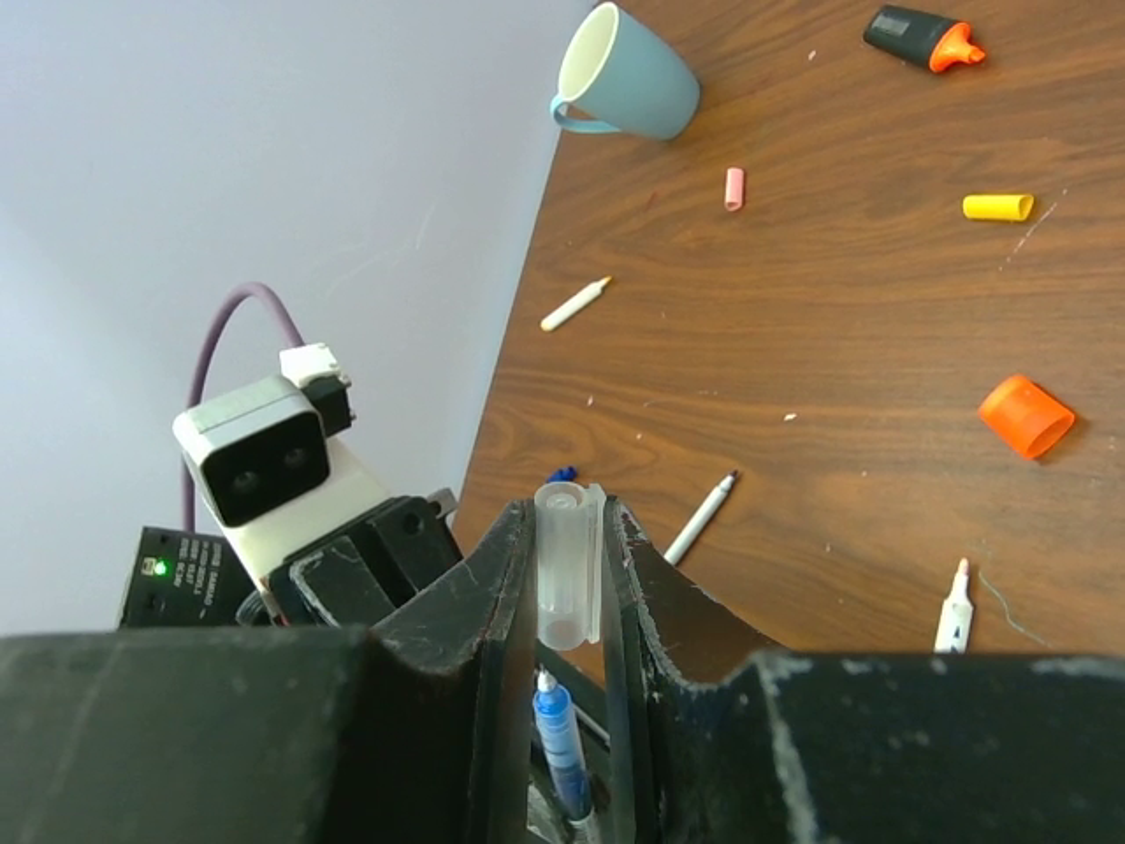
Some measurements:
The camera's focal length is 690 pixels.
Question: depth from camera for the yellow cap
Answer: About 34.7 cm

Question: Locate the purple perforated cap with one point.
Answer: No purple perforated cap visible

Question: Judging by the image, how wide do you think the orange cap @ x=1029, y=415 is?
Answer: About 3.5 cm

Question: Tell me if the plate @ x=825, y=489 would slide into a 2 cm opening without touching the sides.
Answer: Not in this picture

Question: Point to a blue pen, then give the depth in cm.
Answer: x=559, y=737, 17.3 cm

